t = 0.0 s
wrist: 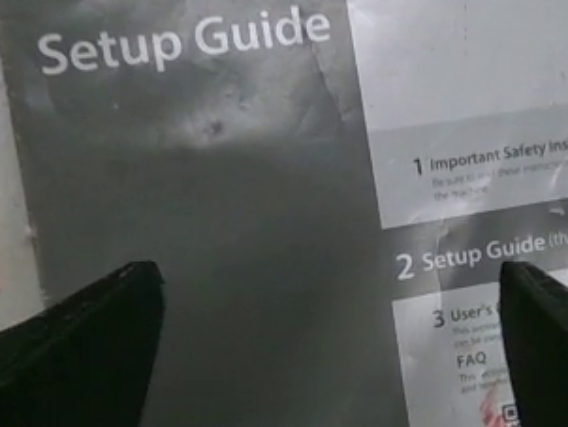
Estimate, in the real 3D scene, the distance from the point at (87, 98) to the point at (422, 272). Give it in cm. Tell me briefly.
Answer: Straight-line distance, the point at (87, 98) to the point at (422, 272): 9.5cm.
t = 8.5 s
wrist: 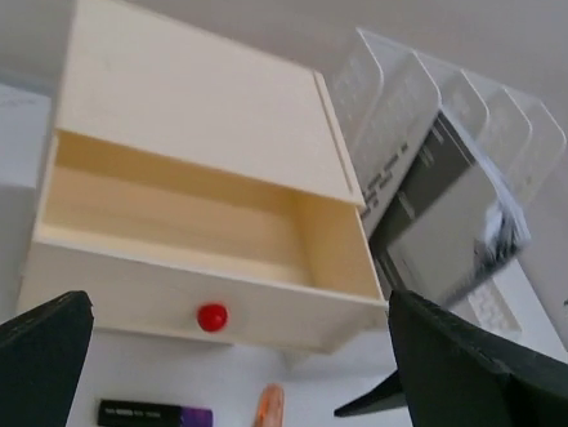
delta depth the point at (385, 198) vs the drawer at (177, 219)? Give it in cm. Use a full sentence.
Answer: With the drawer at (177, 219) set to zero depth, the point at (385, 198) sits at 20.5cm.
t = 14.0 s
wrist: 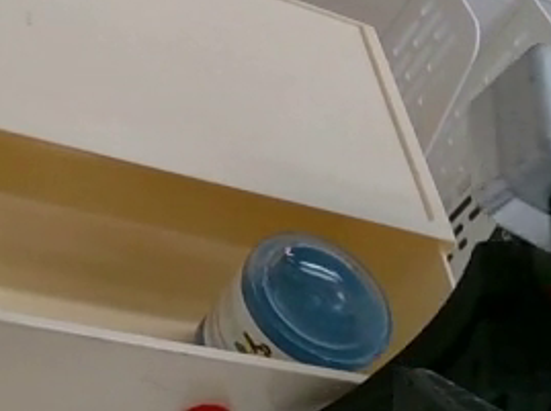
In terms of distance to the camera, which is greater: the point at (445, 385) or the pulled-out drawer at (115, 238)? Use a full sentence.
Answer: From the camera's viewpoint, the farther of the point at (445, 385) and the pulled-out drawer at (115, 238) is the pulled-out drawer at (115, 238).
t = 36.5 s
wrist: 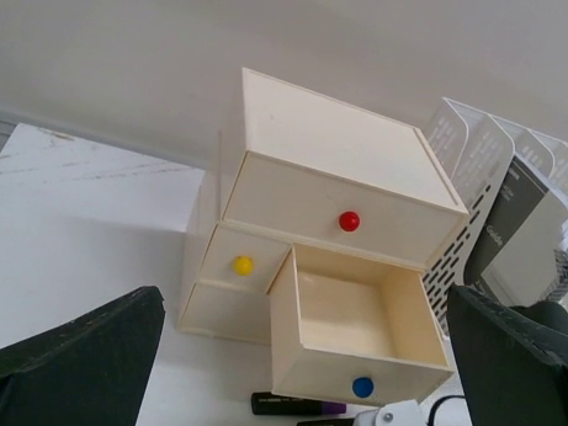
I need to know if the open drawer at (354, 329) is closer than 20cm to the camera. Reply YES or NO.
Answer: NO
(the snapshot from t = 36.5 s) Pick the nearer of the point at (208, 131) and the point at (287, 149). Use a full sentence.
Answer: Of the point at (208, 131) and the point at (287, 149), the shallower in depth is the point at (287, 149).
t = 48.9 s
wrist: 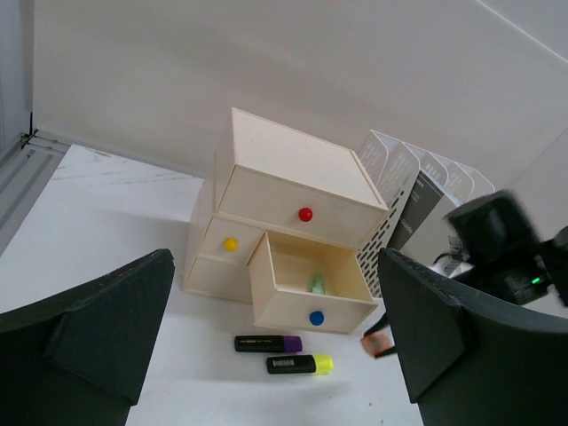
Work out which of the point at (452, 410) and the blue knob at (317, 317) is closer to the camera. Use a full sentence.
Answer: In the depth comparison of the point at (452, 410) and the blue knob at (317, 317), the closer one is the point at (452, 410).
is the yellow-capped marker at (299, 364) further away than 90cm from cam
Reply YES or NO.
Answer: NO
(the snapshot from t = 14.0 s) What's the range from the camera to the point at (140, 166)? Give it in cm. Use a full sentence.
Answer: Measured from the camera, the point at (140, 166) is 30.9cm away.
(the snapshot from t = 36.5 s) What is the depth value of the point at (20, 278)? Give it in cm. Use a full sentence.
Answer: The image puts the point at (20, 278) at a depth of 51.0cm.
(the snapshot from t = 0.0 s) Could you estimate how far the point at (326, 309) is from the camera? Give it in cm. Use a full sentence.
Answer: The point at (326, 309) sits 18.8cm from the camera.
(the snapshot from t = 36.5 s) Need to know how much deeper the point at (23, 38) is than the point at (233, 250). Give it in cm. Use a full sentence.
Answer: Depth-wise, the point at (23, 38) exceeds the point at (233, 250) by 21.5cm.
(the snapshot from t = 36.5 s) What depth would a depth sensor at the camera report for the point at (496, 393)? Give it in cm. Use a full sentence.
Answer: The distance between the lens and the point at (496, 393) is 10.4cm.
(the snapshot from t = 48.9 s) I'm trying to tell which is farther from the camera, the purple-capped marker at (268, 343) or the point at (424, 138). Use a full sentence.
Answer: Of the purple-capped marker at (268, 343) and the point at (424, 138), the more remote from the camera is the point at (424, 138).
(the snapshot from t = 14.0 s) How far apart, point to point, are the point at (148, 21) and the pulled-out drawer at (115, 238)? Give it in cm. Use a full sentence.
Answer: distance from the point at (148, 21) to the pulled-out drawer at (115, 238) is roughly 10.6cm
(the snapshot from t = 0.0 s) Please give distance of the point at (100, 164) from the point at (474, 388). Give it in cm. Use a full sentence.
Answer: The point at (100, 164) and the point at (474, 388) are 11.2cm apart.
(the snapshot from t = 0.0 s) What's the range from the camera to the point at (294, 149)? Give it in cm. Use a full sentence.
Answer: The estimated depth of the point at (294, 149) from the camera is 18.8cm.
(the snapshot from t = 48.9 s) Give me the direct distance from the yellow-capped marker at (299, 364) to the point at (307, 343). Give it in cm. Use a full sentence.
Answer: The real-world distance between the yellow-capped marker at (299, 364) and the point at (307, 343) is approximately 5.6cm.
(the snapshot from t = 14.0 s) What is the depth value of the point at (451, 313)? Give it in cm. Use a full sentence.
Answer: The estimated depth of the point at (451, 313) from the camera is 24.2cm.
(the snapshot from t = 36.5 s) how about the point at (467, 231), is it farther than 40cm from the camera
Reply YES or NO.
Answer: YES
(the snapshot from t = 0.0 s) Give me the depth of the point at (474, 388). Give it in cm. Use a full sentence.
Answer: The distance from the camera to the point at (474, 388) is 19.3cm.
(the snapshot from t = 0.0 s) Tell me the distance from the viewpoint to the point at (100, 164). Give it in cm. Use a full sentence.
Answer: The point at (100, 164) lies at roughly 18.5cm from the camera.
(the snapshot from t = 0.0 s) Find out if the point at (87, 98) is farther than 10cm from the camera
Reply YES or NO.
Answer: YES
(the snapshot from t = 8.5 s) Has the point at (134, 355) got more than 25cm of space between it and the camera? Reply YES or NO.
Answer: YES
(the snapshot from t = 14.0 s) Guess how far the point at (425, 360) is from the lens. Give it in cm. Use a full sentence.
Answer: From the lens, the point at (425, 360) is about 25.1cm away.
